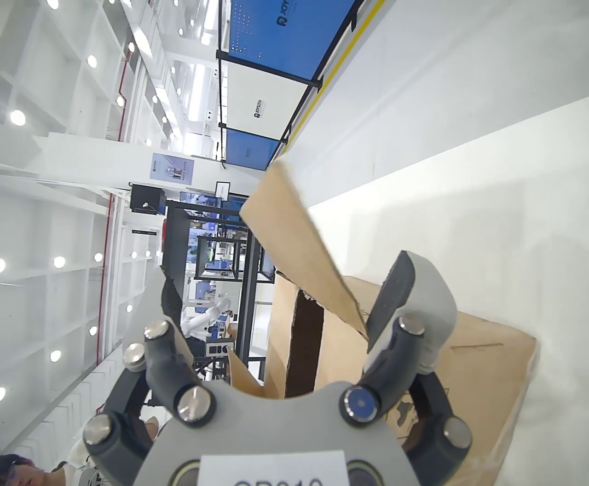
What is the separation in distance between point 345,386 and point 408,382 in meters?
0.020

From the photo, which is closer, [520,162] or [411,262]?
[411,262]

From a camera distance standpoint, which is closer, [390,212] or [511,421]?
[511,421]

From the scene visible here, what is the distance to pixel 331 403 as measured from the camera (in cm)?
5.9

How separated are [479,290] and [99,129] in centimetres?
546.4

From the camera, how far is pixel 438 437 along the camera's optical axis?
60mm

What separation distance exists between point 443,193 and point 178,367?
12.90 inches

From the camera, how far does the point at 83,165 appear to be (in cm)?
305.7

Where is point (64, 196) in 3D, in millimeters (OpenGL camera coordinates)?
(-3746, 830, -3532)

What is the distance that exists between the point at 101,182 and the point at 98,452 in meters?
4.192

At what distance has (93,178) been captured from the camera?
10.188 ft

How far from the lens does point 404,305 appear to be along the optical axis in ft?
0.260

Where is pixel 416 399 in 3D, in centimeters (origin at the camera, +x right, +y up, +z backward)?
(4.5, -5.4, -7.7)

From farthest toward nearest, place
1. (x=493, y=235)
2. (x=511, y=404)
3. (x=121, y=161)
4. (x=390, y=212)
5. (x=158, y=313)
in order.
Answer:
(x=121, y=161) > (x=390, y=212) > (x=493, y=235) > (x=511, y=404) > (x=158, y=313)

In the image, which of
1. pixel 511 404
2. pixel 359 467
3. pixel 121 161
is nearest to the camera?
pixel 359 467

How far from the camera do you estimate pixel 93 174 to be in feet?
10.172

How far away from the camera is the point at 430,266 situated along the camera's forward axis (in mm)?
88

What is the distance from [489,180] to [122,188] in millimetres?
4061

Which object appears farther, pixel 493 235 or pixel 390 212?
pixel 390 212

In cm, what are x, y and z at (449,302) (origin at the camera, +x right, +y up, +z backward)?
(5.8, -2.1, -7.9)

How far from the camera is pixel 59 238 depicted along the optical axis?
3.596 metres

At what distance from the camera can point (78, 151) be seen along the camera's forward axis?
3.028 meters

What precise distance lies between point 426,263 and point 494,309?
0.197 meters
